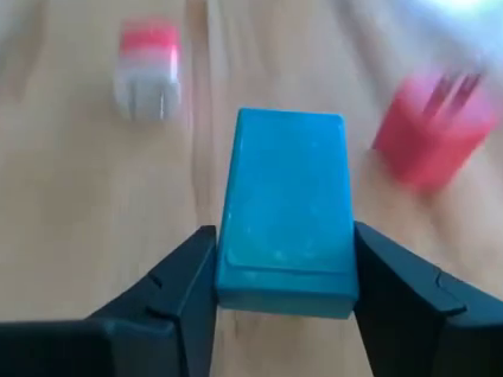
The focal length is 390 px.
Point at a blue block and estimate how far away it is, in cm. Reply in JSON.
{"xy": [286, 208], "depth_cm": 9.7}
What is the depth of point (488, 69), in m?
0.240
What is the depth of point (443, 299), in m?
0.064
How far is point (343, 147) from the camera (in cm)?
11.1
